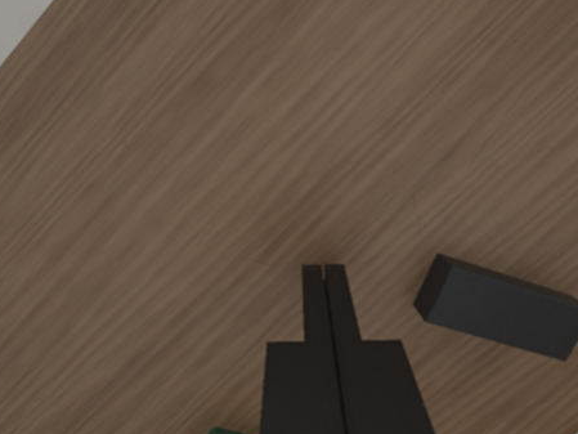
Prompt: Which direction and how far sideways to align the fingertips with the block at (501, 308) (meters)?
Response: right 0.072 m

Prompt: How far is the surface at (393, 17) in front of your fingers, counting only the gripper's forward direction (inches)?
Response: 0.9 in

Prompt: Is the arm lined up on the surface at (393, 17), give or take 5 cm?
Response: no

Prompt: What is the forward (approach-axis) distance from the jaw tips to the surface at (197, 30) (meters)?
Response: 0.018 m

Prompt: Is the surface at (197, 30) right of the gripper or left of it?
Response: left

